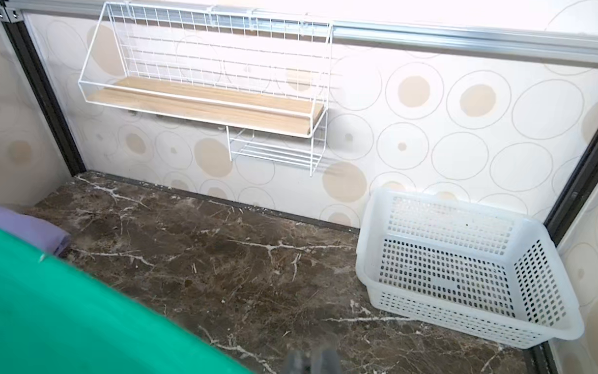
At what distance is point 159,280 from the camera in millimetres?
670

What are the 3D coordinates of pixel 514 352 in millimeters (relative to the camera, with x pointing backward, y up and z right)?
(-558, -263, 369)

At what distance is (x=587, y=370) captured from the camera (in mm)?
520

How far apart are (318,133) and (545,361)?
22.45 inches

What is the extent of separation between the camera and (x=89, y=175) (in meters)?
0.934

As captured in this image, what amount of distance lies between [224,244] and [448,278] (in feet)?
1.580

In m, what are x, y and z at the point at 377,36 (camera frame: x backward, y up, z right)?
(-0.550, 0.239, 0.134)

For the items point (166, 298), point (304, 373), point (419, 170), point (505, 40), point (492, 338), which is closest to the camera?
point (304, 373)

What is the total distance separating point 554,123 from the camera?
0.557m

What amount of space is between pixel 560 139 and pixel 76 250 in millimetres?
973

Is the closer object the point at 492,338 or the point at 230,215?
the point at 492,338

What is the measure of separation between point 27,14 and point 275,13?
23.30 inches

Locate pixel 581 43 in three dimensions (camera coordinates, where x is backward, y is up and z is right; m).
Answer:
(-0.468, 0.199, 0.418)

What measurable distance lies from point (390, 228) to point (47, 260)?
0.706m

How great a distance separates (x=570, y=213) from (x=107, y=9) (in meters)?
0.976

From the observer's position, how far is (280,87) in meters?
0.677

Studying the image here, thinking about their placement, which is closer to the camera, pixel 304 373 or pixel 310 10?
pixel 304 373

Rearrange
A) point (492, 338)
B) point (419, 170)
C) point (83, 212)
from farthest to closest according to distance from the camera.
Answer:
point (83, 212), point (419, 170), point (492, 338)

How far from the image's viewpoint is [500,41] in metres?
0.502

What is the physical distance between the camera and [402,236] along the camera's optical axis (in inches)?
29.48

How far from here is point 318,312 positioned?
61.8 centimetres

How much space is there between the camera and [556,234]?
637mm

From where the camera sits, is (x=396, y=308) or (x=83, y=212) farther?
(x=83, y=212)
